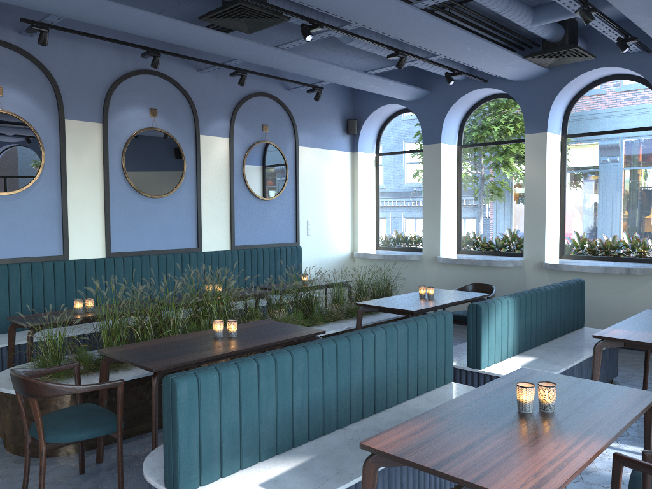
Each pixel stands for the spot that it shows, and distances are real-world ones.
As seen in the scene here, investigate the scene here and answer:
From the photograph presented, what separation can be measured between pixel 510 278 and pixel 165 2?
5.51 meters

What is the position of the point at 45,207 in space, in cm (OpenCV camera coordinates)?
(-298, -39, 600)

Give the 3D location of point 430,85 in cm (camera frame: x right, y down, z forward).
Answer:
(157, -240, 850)

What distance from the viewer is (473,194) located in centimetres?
863

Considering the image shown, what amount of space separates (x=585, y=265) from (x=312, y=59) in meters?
4.08

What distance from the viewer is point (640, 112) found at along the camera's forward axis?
7013mm

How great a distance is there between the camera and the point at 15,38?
226 inches

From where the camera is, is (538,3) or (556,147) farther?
(556,147)

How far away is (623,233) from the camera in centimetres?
721

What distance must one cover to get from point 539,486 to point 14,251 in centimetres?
561

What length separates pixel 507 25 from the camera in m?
6.84

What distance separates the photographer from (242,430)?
8.54ft

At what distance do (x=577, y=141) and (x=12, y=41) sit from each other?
682 centimetres

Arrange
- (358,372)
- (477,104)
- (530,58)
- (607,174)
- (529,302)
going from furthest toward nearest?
(477,104) → (607,174) → (530,58) → (529,302) → (358,372)

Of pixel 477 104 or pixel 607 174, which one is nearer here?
pixel 607 174

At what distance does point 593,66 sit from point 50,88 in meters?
6.28

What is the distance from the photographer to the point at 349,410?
10.3ft

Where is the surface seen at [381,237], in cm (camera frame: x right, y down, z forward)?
(96, -12, 989)

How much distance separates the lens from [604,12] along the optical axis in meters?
6.41

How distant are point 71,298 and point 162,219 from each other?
1.44 m

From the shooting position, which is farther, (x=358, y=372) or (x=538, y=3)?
(x=538, y=3)

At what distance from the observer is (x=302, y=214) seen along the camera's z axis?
28.8ft

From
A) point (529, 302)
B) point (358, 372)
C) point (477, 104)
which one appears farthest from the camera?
point (477, 104)
